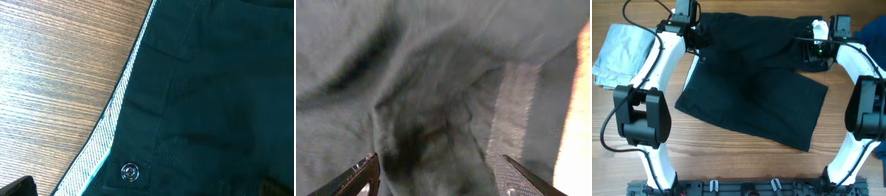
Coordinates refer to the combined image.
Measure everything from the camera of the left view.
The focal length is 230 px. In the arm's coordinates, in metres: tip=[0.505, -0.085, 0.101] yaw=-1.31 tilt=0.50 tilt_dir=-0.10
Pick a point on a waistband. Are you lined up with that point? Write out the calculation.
Waistband: pixel (148, 120)
Where the gripper would land: (125, 148)
Error right in the image ≈ 0.021 m
Error up in the image ≈ 0.023 m
Image right, in the arm's axes = (cos(yaw), sin(yaw)) = (cos(-1.31), sin(-1.31)) = (0.258, -0.966)
Image up, in the arm's axes = (-sin(yaw), cos(yaw)) = (0.966, 0.258)
Move = error right × image right + error up × image up = 0.021 × (0.258, -0.966) + 0.023 × (0.966, 0.258) = (0.028, -0.014) m
Target = tip + move = (0.505, -0.085) + (0.028, -0.014) = (0.533, -0.099) m
Distance to move = √(0.028² + (-0.014)²) = 0.031 m
Lined up (within 0.02 m)? 0.031 ≥ 0.02, so no
